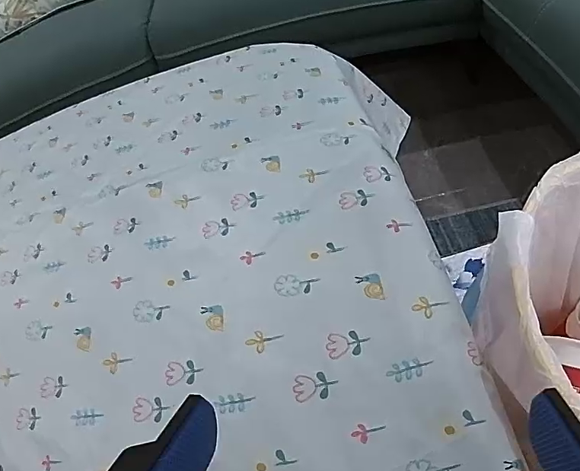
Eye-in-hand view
**I need to know: is point (568, 259) nearer the camera than point (72, 447) is? (yes/no)**
no

**From where the camera stands, is point (139, 255) or point (560, 186) closer?**
point (560, 186)

**Depth to point (242, 278), please. A rough figure will do.**
29cm

**Determine whether point (421, 323) is positioned at a distance of less than 30cm from the camera. (yes/no)**
yes

**Check whether the distance from the camera to point (215, 317) exceeds 40cm. (yes/no)**
no

**If I drew a straight line from point (568, 259) to point (242, 278), how long would it be? A rough figure will do.**
25cm

